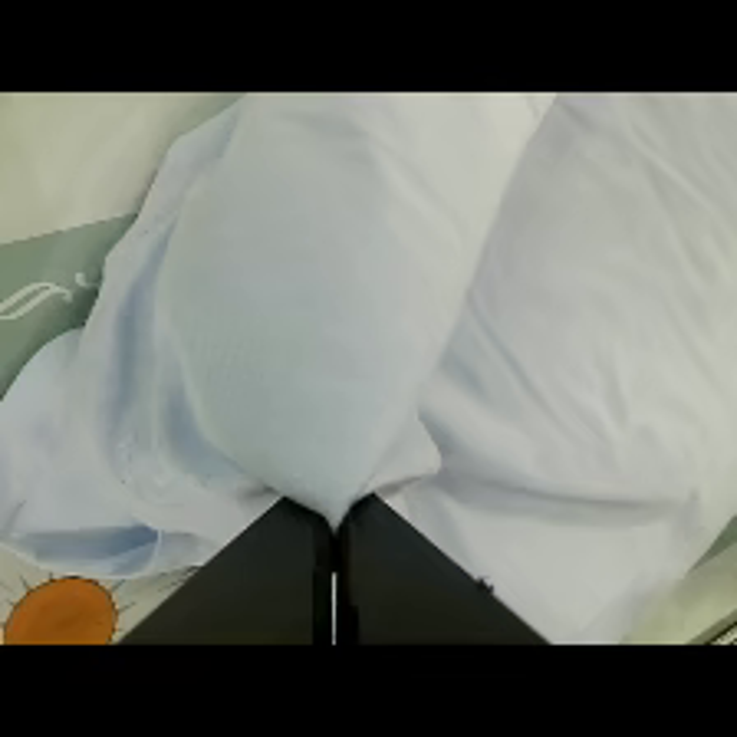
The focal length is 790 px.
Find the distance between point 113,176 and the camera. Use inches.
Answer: 10.2 in
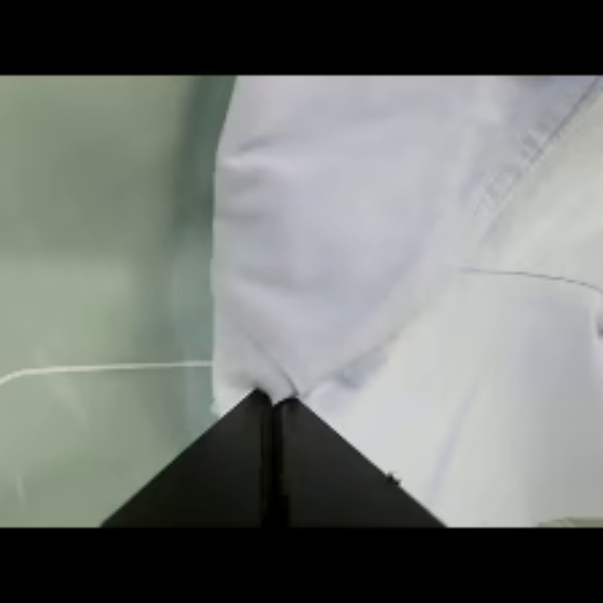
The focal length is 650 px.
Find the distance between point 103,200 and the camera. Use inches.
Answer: 6.8 in
